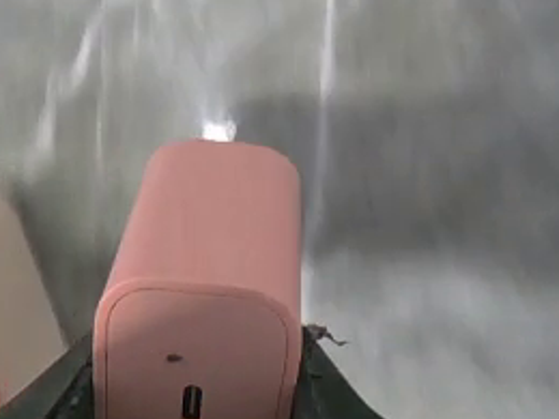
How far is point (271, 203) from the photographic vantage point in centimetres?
12.9

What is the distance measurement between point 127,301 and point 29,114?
78 mm

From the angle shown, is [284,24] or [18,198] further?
[18,198]

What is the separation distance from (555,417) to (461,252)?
0.042m

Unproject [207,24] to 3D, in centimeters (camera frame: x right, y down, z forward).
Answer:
(-1.3, -3.3, 15.2)

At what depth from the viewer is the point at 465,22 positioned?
13.9 cm

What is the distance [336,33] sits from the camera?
146 millimetres

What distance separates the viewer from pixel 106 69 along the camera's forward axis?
0.534 ft

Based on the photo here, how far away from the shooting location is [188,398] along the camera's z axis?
116 millimetres

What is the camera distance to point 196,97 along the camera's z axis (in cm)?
16.0

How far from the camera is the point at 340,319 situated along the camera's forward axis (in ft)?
0.573

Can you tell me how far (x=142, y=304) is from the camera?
11.0cm

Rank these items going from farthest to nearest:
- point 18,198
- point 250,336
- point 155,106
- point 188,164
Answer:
1. point 18,198
2. point 155,106
3. point 188,164
4. point 250,336

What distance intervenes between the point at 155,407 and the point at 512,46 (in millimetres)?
79

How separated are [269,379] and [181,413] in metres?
0.014

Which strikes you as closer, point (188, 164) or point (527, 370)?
point (188, 164)

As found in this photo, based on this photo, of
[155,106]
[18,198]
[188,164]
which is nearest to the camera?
[188,164]

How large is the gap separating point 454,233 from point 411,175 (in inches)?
0.54

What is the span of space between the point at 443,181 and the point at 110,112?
66 millimetres

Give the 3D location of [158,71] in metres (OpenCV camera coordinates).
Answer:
(-0.023, -0.026, 0.160)

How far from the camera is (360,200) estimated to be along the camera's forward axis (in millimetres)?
160

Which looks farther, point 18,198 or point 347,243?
point 18,198

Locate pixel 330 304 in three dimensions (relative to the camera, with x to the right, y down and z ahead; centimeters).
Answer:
(1.0, 1.9, 17.4)
